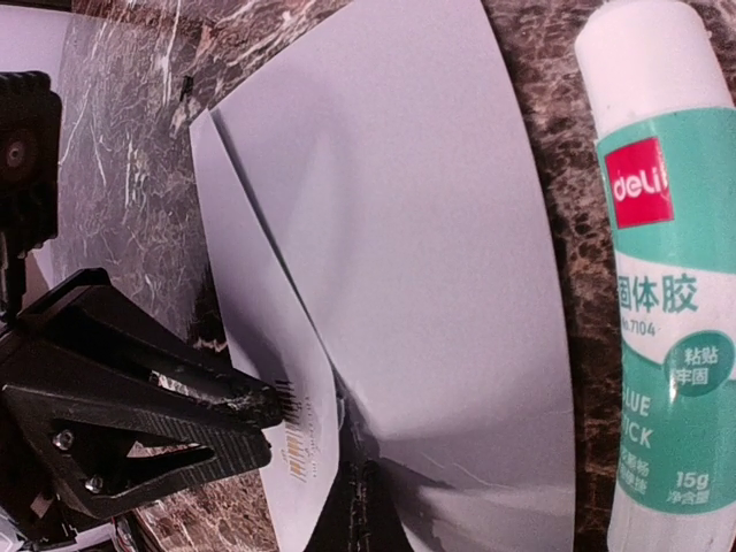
1. Does the surface at column 421, row 524 or the surface at column 257, row 350 sit farther from the camera?
The surface at column 257, row 350.
2. Which is the more faraway one, the surface at column 235, row 58 or the surface at column 337, row 79?
The surface at column 235, row 58.
3. How much distance separates the camera from the surface at column 31, row 366?
3.2 in.
